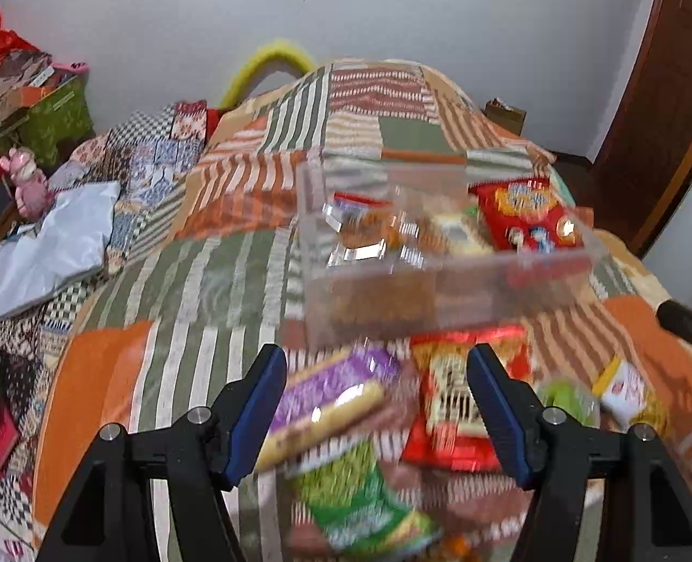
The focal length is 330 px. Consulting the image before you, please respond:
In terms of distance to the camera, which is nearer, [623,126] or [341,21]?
[341,21]

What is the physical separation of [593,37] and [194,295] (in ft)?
7.374

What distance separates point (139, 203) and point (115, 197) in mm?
66

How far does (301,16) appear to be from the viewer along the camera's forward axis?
3.528ft

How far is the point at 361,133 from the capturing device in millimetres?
461

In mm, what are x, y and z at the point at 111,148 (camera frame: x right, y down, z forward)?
(-690, -364, 723)

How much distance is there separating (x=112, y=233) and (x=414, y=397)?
0.622m

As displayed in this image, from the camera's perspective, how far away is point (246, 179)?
0.396m

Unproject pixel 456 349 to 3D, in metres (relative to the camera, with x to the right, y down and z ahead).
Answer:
(0.073, 0.046, 0.208)

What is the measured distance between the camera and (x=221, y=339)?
9.35 inches

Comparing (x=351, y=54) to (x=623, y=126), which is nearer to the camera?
(x=351, y=54)

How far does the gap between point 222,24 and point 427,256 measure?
4.872ft

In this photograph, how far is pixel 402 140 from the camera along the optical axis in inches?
18.09

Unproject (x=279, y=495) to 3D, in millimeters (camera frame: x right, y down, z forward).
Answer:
(-42, 126, 163)

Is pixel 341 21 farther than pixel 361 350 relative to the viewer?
Yes

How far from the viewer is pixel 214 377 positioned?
0.213 meters

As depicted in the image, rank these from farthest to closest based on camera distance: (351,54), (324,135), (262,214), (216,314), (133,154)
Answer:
(351,54)
(133,154)
(324,135)
(262,214)
(216,314)

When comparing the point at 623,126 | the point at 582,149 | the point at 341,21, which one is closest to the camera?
the point at 341,21

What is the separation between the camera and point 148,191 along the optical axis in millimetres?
730

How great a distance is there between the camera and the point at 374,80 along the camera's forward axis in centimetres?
54.7

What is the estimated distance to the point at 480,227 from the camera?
0.289 metres

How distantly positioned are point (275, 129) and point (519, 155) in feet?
1.276

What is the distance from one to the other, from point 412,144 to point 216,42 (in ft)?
4.078
